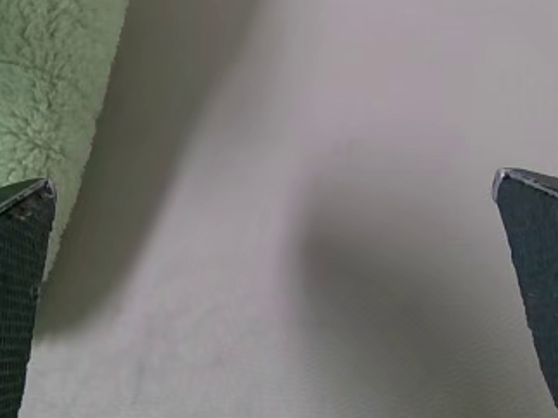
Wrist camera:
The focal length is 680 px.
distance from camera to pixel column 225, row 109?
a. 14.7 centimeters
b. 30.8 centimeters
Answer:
a
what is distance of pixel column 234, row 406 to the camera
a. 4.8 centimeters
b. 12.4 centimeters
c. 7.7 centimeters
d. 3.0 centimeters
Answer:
b
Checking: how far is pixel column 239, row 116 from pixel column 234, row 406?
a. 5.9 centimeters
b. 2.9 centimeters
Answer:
a
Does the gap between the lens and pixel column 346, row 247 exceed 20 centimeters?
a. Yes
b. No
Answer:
b
